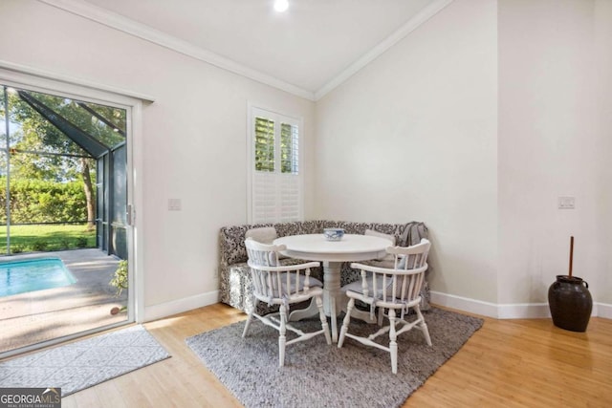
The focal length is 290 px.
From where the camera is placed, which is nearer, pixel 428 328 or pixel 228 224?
pixel 428 328

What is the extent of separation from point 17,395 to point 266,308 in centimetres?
168

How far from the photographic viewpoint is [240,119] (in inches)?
136

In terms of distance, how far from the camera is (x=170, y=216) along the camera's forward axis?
2.88m

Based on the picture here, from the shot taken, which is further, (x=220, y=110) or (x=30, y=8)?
(x=220, y=110)

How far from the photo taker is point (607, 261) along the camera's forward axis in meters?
2.74

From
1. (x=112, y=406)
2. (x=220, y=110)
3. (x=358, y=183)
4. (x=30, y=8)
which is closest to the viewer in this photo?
(x=112, y=406)

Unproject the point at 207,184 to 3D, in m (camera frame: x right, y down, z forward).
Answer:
(-1.08, -0.21, 3.16)

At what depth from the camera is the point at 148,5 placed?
8.08ft

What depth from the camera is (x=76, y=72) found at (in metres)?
2.33

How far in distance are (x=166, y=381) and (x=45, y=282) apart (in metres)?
1.53

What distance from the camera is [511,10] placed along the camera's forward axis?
8.92 feet

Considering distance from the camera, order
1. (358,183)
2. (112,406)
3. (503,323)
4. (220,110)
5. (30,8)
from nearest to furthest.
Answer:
(112,406) < (30,8) < (503,323) < (220,110) < (358,183)

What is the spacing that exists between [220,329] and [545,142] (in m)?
3.51

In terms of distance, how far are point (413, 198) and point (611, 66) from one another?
212cm

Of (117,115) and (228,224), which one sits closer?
(117,115)

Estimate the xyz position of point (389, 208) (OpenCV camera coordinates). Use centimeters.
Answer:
(105, 6, 358)

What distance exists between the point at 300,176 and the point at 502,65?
2.64 m

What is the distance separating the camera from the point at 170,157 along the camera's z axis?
287 cm

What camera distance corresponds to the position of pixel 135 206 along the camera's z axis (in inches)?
104

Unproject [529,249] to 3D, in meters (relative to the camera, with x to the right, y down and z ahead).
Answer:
(2.18, 0.45, 2.79)

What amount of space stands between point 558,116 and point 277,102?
10.2 ft

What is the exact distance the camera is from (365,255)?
2160mm
